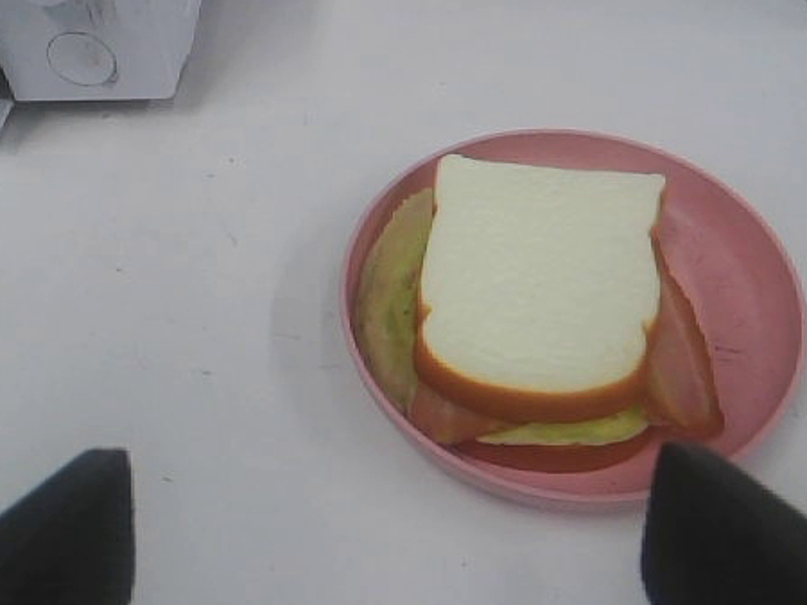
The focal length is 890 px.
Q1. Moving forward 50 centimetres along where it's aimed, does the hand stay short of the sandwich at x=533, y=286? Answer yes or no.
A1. No

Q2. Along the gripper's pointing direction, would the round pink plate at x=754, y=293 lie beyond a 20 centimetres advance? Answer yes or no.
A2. Yes

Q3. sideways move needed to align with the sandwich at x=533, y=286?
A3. Right 6.6 centimetres

